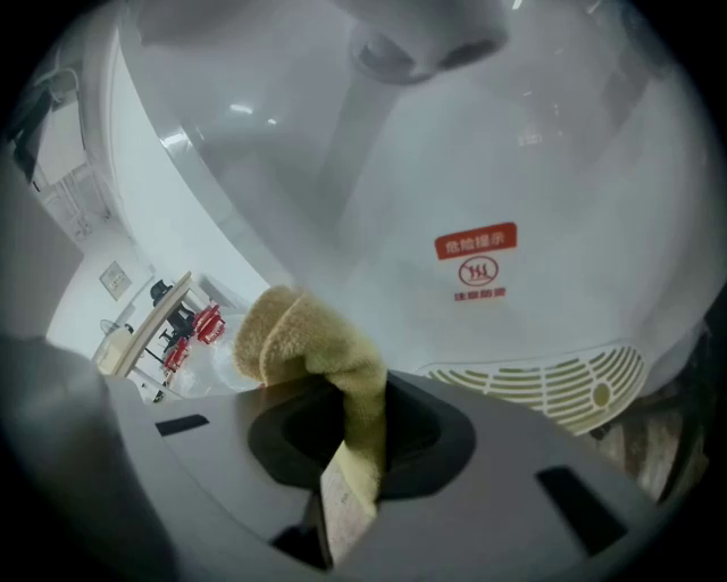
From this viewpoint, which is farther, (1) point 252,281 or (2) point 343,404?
(1) point 252,281

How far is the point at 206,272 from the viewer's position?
804 mm

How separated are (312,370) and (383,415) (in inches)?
1.90

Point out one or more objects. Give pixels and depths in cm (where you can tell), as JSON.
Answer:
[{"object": "cloth", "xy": [303, 338], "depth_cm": 8.0}, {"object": "water dispenser", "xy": [340, 192]}, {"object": "slotted grille", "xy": [546, 384]}]

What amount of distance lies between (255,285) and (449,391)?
82.2 centimetres

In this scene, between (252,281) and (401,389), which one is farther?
(252,281)

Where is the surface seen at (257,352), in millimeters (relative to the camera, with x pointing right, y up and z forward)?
(-59, -37, 85)

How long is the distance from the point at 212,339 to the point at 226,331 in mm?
54

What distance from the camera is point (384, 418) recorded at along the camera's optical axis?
8.5 cm

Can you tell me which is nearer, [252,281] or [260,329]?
[260,329]

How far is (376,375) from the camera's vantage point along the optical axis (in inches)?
3.34

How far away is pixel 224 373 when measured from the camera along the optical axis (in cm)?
46.9

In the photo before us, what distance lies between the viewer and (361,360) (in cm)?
8.2

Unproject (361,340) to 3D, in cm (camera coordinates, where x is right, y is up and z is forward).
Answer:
(0.0, -2.7, 8.8)

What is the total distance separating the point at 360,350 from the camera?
0.276 ft

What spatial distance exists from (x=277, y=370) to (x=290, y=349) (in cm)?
1.8

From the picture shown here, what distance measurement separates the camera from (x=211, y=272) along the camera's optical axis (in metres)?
0.77

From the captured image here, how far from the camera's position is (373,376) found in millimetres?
84
